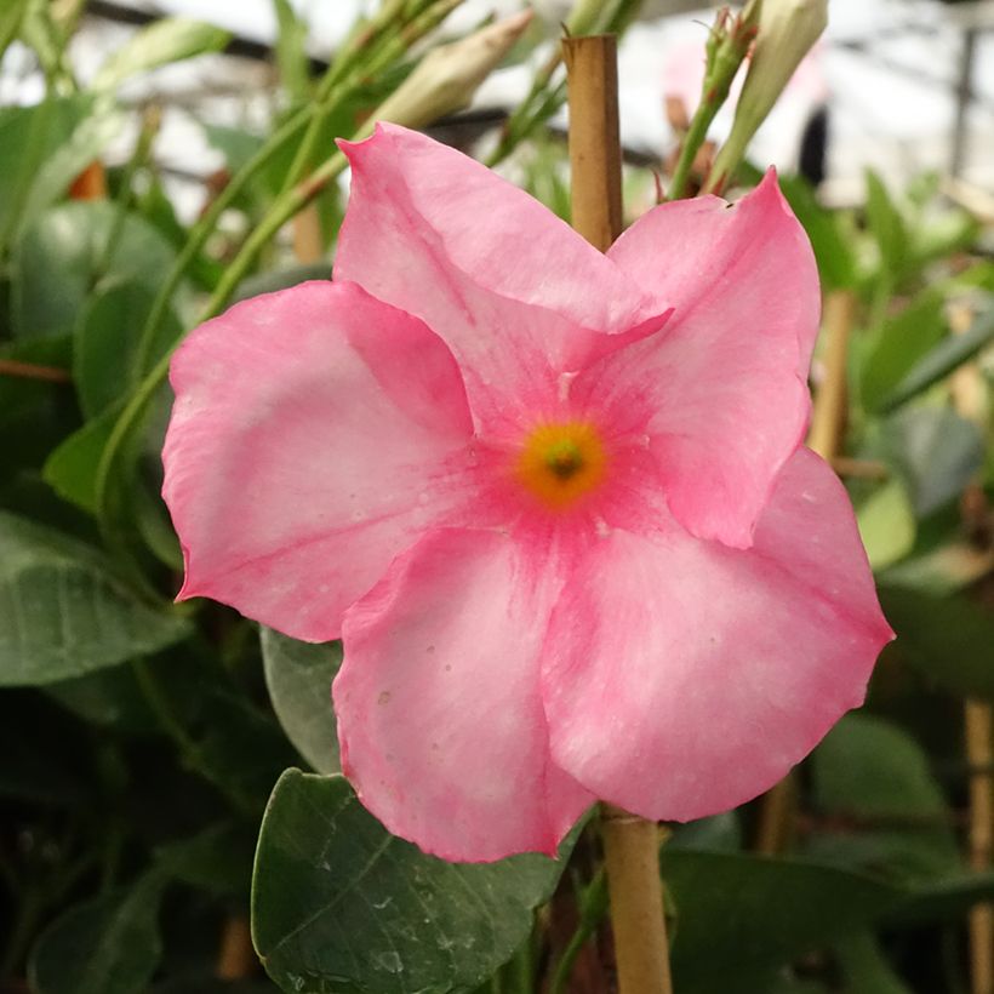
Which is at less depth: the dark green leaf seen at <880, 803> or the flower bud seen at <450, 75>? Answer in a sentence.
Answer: Out of the dark green leaf seen at <880, 803> and the flower bud seen at <450, 75>, closest to the camera is the flower bud.
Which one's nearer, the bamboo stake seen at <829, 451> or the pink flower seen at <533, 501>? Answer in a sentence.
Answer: Of the bamboo stake seen at <829, 451> and the pink flower seen at <533, 501>, the one in front from the camera's view is the pink flower.
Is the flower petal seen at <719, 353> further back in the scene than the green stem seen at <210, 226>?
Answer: no
